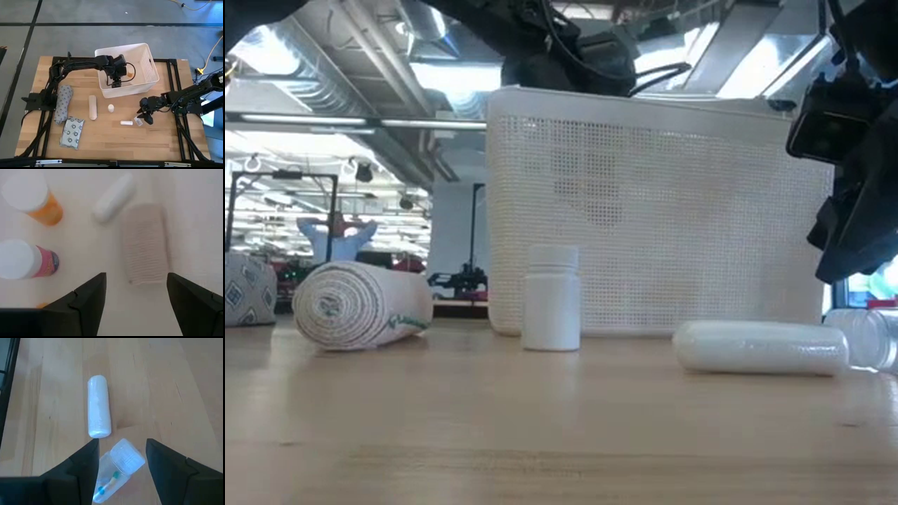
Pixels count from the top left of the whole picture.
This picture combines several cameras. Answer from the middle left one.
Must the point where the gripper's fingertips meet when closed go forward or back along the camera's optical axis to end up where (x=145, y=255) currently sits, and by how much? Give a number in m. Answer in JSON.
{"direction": "forward", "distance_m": 0.106}

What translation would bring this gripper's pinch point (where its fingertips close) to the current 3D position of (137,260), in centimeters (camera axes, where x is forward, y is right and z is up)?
(10.3, 2.2, 0.9)

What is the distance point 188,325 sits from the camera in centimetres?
7.3

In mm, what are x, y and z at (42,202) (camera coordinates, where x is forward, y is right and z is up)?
(165, -74, 54)

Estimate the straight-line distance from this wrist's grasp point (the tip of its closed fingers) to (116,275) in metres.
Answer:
0.101

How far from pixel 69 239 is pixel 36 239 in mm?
44

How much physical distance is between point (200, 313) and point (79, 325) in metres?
0.052

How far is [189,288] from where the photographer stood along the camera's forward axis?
7.4 centimetres

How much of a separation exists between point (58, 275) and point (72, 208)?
9.6 cm

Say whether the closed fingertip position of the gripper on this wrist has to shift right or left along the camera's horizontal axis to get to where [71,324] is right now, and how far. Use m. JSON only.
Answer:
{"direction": "left", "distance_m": 0.029}

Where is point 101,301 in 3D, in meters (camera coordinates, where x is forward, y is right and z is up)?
(0.094, -0.006, -0.031)

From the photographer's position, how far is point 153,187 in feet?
0.761

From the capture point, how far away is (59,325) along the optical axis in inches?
1.80

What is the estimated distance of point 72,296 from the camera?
71 millimetres

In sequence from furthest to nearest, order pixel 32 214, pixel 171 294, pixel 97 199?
pixel 97 199 > pixel 32 214 > pixel 171 294

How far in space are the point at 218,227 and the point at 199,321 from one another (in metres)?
0.226

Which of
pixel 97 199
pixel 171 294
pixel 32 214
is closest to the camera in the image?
pixel 171 294

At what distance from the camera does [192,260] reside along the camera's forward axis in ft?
0.732

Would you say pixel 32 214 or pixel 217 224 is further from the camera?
pixel 217 224

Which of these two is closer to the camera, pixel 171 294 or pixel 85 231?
pixel 171 294

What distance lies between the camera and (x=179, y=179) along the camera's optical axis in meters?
0.237

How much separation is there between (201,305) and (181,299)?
0.058 ft

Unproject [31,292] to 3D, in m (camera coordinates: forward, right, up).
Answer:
(0.204, -0.107, -0.054)

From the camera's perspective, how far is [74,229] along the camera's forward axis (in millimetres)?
213

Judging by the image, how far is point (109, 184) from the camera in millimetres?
228

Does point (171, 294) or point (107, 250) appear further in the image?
point (107, 250)
